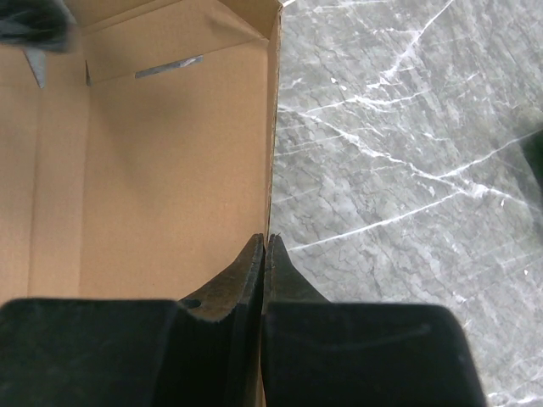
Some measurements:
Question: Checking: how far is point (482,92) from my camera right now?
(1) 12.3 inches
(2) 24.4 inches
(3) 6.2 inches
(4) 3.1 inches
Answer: 1

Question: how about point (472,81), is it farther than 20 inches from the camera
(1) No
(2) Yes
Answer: 1

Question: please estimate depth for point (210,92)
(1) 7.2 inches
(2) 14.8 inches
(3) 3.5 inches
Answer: 1

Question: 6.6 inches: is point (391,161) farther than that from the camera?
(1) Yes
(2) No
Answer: 1

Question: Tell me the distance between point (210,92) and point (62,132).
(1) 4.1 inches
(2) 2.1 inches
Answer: 1

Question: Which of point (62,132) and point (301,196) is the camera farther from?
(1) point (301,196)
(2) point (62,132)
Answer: 1

